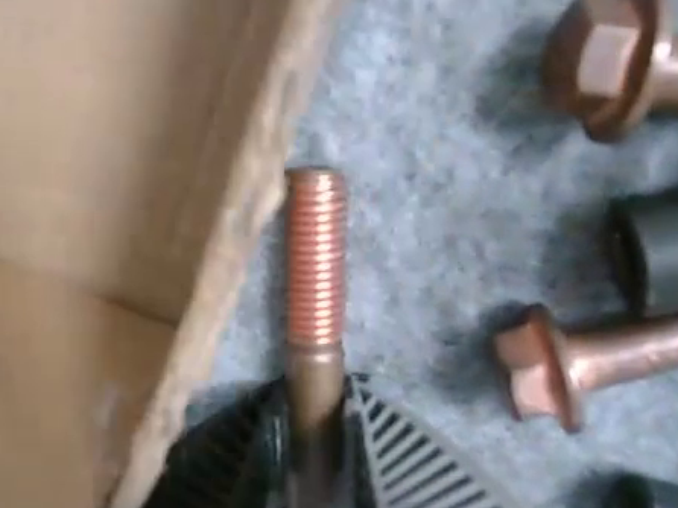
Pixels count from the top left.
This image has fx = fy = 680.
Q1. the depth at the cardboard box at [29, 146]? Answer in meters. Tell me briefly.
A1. The cardboard box at [29, 146] has a depth from the camera of 0.10 m.

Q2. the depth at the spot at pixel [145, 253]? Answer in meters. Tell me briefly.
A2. The spot at pixel [145, 253] has a depth from the camera of 0.11 m.

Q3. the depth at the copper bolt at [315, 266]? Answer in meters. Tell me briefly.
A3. The copper bolt at [315, 266] has a depth from the camera of 0.10 m.

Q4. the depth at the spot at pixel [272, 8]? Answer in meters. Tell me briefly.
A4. The spot at pixel [272, 8] has a depth from the camera of 0.09 m.

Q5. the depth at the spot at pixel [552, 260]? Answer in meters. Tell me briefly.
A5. The spot at pixel [552, 260] has a depth from the camera of 0.10 m.

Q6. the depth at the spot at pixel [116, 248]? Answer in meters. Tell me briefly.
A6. The spot at pixel [116, 248] has a depth from the camera of 0.11 m.

